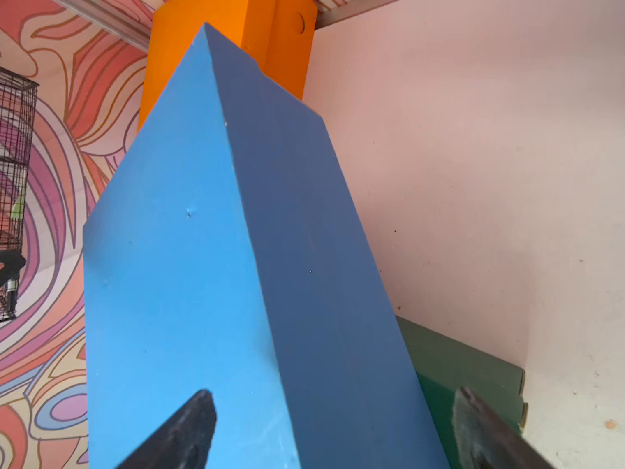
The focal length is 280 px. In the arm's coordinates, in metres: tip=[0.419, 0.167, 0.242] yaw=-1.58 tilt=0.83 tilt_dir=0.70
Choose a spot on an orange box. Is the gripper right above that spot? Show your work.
Orange box: pixel (268, 26)
Where the gripper would land: (471, 327)
Gap right in the picture: about -0.218 m
Gap up in the picture: about 0.363 m
Picture right, in the arm's axes = (cos(yaw), sin(yaw)) = (cos(-1.58), sin(-1.58)) = (-0.009, -1.000)
Picture up, in the arm's axes = (-sin(yaw), cos(yaw)) = (1.000, -0.009)
Move = gap right * picture right + gap up * picture up = -0.218 * (-0.009, -1.000) + 0.363 * (1.000, -0.009) = (0.365, 0.215) m
Goal = tip + move = (0.419, 0.167) + (0.365, 0.215) = (0.784, 0.382) m
Distance to move = sqrt(0.365^2 + 0.215^2) = 0.424 m
Lined up (within 0.02 m)? 0.424 >= 0.02, so no
